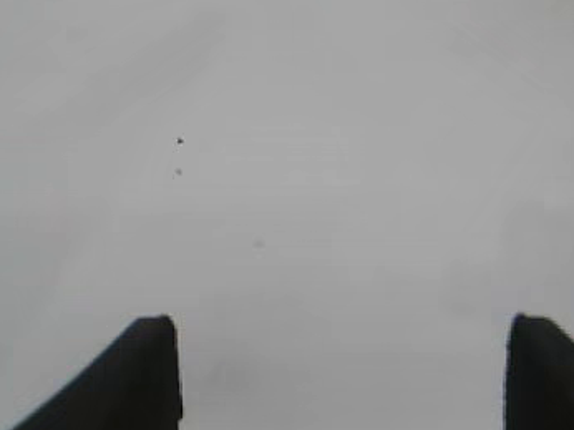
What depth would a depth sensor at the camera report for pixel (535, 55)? 17.9 inches
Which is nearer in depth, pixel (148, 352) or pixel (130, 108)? pixel (148, 352)
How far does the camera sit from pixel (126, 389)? 3.9 inches
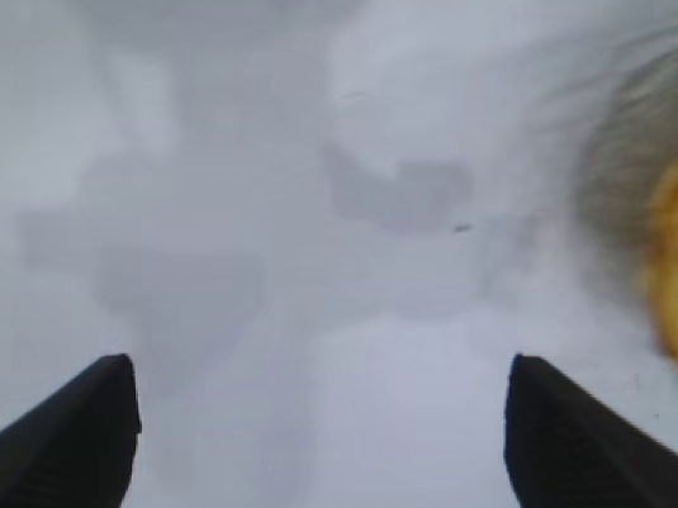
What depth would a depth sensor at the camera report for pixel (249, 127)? 8.4 inches
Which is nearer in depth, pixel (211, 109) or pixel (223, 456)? pixel (211, 109)
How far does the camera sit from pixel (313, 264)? 9.0 inches
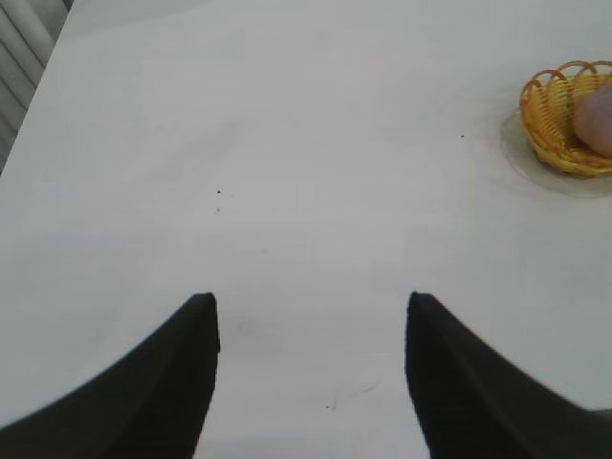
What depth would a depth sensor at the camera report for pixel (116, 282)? 15.3 inches
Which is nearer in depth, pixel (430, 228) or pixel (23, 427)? pixel (23, 427)
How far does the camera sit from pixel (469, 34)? 22.0 inches
